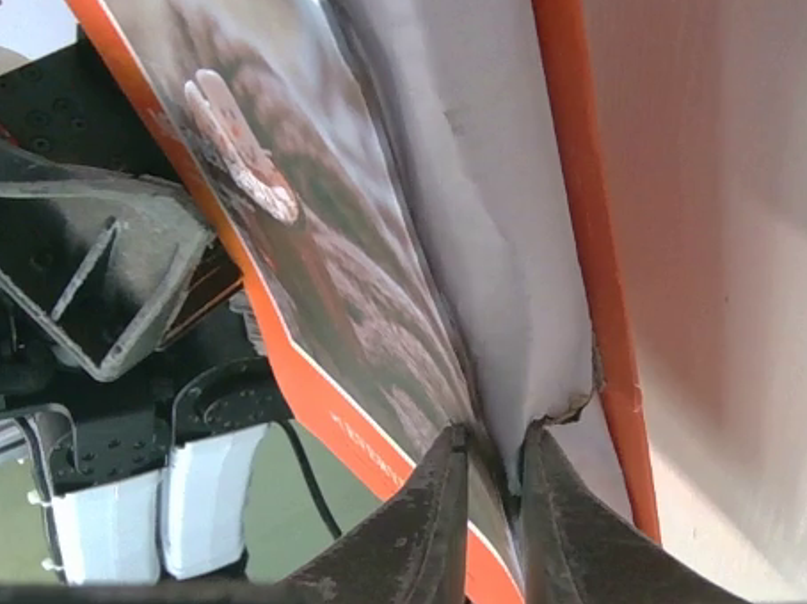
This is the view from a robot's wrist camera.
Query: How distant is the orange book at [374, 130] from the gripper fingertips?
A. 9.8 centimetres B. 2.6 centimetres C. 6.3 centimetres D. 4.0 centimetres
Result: C
